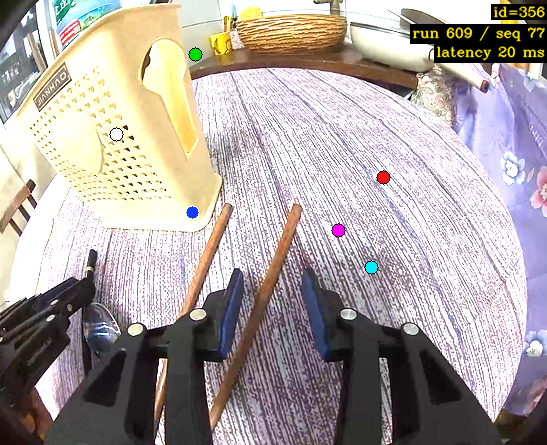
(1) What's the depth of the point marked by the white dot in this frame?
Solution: around 8.7 centimetres
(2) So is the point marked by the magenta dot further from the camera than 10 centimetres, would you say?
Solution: yep
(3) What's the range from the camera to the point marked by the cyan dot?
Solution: around 12.8 centimetres
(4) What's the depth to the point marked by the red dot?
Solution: around 17.4 centimetres
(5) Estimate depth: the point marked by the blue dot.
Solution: around 15.1 centimetres
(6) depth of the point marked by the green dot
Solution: around 62.8 centimetres
